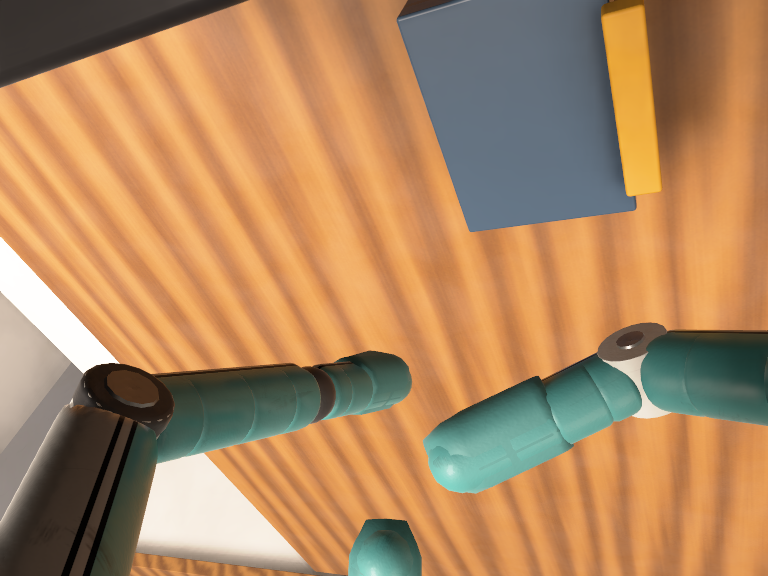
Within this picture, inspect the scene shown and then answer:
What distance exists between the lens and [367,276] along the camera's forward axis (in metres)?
0.554

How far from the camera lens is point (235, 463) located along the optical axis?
89.7 centimetres

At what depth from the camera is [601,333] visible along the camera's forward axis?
0.530m

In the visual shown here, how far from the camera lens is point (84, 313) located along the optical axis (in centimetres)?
71.7

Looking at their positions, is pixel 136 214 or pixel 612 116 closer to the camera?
pixel 612 116

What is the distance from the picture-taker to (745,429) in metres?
0.569

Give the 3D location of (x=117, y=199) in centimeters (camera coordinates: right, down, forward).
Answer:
(-24.5, -8.1, 56.7)

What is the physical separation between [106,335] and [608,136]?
2.058 feet

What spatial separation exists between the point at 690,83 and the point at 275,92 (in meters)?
0.273

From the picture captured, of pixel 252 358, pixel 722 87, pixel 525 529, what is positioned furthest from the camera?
pixel 525 529

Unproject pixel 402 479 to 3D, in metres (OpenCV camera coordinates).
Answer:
(0.024, 0.249, 0.803)

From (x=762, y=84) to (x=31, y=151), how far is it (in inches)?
22.41

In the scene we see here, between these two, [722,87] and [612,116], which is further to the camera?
[722,87]

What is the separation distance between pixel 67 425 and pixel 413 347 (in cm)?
53.1

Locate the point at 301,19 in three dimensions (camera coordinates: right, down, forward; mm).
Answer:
(-54, -175, 402)

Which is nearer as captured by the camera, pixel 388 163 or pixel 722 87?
pixel 722 87

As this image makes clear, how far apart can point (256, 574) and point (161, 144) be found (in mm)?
991

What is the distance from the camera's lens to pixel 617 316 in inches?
20.16

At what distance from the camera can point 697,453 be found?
2.005ft

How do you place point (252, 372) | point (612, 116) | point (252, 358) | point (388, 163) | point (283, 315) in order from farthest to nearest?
point (252, 358) > point (283, 315) > point (388, 163) > point (612, 116) > point (252, 372)

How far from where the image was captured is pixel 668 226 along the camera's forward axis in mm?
440

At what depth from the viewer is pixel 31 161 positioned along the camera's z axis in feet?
1.840

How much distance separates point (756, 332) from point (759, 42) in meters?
0.323
